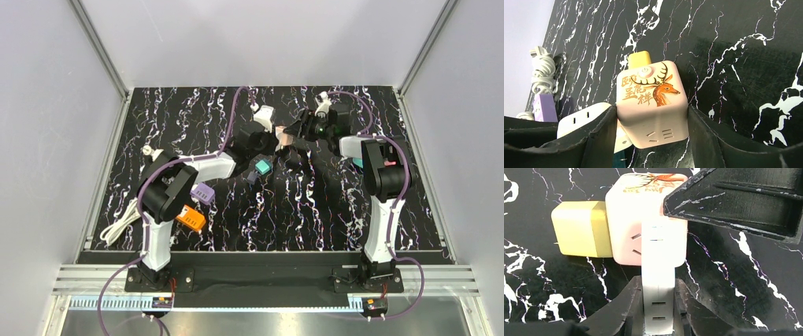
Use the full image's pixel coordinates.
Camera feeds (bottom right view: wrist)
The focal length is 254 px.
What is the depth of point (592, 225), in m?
0.181
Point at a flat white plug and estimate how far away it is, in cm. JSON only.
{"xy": [657, 284], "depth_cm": 12.8}
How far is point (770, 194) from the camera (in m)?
0.138
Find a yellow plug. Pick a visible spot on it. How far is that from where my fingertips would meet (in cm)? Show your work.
Where the fingertips would meet: at (660, 286), depth ≈ 14.9 cm
Yellow plug: at (581, 229), depth ≈ 18.3 cm
Forward = object depth - fingertip depth = 18.3 - 14.9 = 3.4 cm
Right of the fingertips ≈ -5.7 cm
Down from the fingertips ≈ -3.7 cm
Distance = √(forward² + right² + down²) = √(3.4² + (-5.7)² + (-3.7)²) = 7.6 cm
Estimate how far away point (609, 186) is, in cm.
25.0
